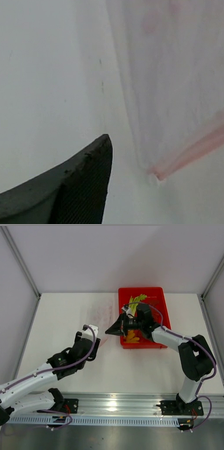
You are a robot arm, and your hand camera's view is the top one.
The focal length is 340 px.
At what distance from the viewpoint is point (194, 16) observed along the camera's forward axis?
0.338 meters

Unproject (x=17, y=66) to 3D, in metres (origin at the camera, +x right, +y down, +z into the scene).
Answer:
(-0.103, -0.053, 0.403)

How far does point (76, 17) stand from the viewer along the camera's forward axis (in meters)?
0.388

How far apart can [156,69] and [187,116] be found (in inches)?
2.34

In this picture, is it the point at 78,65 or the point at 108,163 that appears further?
the point at 78,65

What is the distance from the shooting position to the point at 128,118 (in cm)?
34.3

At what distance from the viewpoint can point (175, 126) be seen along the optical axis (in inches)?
12.71

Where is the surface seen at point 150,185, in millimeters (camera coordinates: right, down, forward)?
(35, 68, 321)

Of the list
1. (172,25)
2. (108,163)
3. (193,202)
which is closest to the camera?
(108,163)

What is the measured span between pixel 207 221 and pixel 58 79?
211 millimetres

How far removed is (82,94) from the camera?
1.202 feet

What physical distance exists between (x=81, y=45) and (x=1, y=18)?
11.2cm

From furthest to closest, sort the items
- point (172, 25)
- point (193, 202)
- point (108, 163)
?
1. point (172, 25)
2. point (193, 202)
3. point (108, 163)

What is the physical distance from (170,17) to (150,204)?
7.43 inches

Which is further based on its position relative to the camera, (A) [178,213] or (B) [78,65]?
(B) [78,65]

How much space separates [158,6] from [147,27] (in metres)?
0.026

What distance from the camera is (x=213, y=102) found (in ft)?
1.028

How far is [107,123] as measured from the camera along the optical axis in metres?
0.349

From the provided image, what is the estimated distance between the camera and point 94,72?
0.367 meters

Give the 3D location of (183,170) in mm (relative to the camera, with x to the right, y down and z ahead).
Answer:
(65, 54, 312)

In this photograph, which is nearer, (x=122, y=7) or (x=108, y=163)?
(x=108, y=163)

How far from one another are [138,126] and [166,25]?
109mm

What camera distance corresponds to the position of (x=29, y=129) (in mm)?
380
